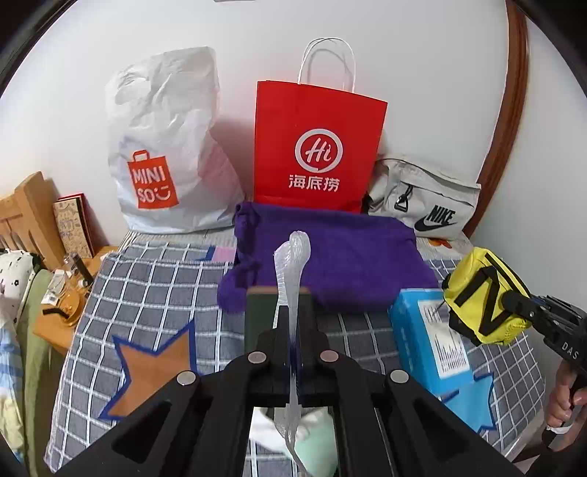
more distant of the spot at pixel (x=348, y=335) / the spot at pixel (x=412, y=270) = the spot at pixel (x=412, y=270)
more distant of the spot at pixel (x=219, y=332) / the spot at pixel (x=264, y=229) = the spot at pixel (x=264, y=229)
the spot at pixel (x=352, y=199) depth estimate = 435mm
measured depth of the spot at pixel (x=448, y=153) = 478mm
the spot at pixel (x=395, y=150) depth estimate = 481mm
